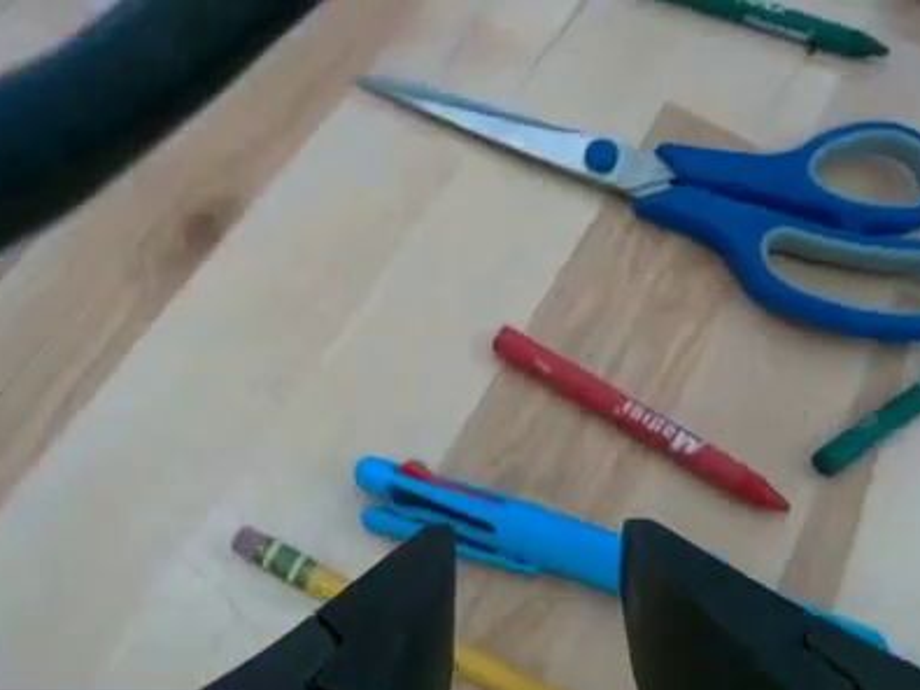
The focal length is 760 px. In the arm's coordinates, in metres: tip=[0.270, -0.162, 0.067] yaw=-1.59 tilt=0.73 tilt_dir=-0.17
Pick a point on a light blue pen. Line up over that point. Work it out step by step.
Light blue pen: pixel (522, 537)
Where the gripper would land: (474, 622)
Error right in the image ≈ 0.011 m
Error up in the image ≈ 0.019 m
Image right, in the arm's axes = (cos(yaw), sin(yaw)) = (cos(-1.59), sin(-1.59)) = (-0.019, -1.000)
Image up, in the arm's axes = (-sin(yaw), cos(yaw)) = (1.000, -0.019)
Move = error right × image right + error up × image up = 0.011 × (-0.019, -1.000) + 0.019 × (1.000, -0.019) = (0.019, -0.011) m
New position = tip + move = (0.270, -0.162) + (0.019, -0.011) = (0.289, -0.173) m
Distance to move = √(0.019² + (-0.011)²) = 0.022 m
Lined up before the move (within 0.02 m)? 0.022 ≥ 0.02, so no
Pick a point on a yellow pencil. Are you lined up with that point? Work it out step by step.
Yellow pencil: pixel (269, 551)
Where the gripper would land: (474, 622)
Error right in the image ≈ -0.049 m
Error up in the image ≈ 0.017 m
Image right, in the arm's axes = (cos(yaw), sin(yaw)) = (cos(-1.59), sin(-1.59)) = (-0.019, -1.000)
Image up, in the arm's axes = (-sin(yaw), cos(yaw)) = (1.000, -0.019)
Move = error right × image right + error up × image up = -0.049 × (-0.019, -1.000) + 0.017 × (1.000, -0.019) = (0.018, 0.049) m
New position = tip + move = (0.270, -0.162) + (0.018, 0.049) = (0.288, -0.113) m
Distance to move = √(0.018² + 0.049²) = 0.052 m
Lined up (within 0.02 m)? 0.052 ≥ 0.02, so no
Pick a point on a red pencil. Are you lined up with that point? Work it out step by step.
Red pencil: pixel (527, 357)
Where the gripper would land: (474, 622)
Error right in the image ≈ 0.015 m
Error up in the image ≈ 0.069 m
Image right, in the arm's axes = (cos(yaw), sin(yaw)) = (cos(-1.59), sin(-1.59)) = (-0.019, -1.000)
Image up, in the arm's axes = (-sin(yaw), cos(yaw)) = (1.000, -0.019)
Move = error right × image right + error up × image up = 0.015 × (-0.019, -1.000) + 0.069 × (1.000, -0.019) = (0.069, -0.016) m
New position = tip + move = (0.270, -0.162) + (0.069, -0.016) = (0.339, -0.178) m
Distance to move = √(0.069² + (-0.016)²) = 0.071 m
Lined up (within 0.02 m)? 0.071 ≥ 0.02, so no
